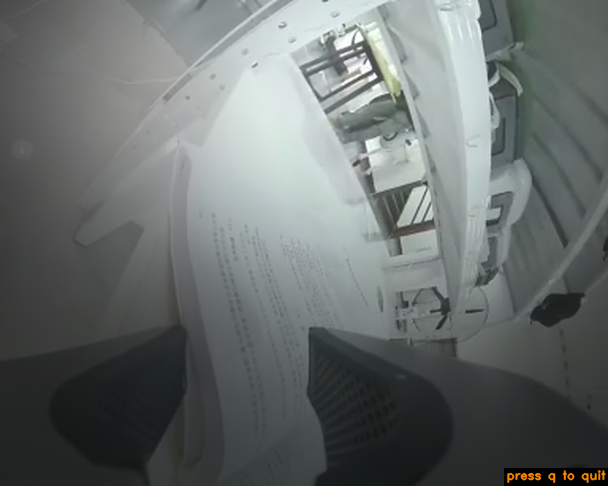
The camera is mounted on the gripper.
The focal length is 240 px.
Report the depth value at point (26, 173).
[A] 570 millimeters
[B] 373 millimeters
B
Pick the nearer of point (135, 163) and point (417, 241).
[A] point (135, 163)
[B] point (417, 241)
A
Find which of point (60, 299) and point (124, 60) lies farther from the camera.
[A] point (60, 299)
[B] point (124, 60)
B
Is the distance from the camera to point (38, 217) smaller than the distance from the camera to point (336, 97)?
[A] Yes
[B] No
A
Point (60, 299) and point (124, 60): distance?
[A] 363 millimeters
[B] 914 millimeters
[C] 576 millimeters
B
